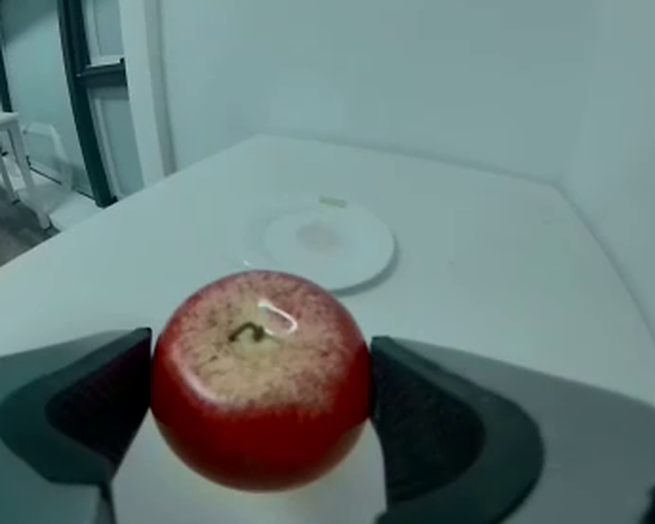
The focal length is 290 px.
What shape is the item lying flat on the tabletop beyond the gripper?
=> Round and flat
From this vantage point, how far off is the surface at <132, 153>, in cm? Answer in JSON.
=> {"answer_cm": 120.6}
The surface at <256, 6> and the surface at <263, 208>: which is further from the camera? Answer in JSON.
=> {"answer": "surface at <256, 6>"}
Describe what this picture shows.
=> A gripper holds a red apple between its two dark fingers above a white table with a white plate on it.
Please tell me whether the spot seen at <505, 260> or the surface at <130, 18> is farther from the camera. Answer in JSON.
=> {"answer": "surface at <130, 18>"}
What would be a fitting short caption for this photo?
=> Gripper holding a red apple
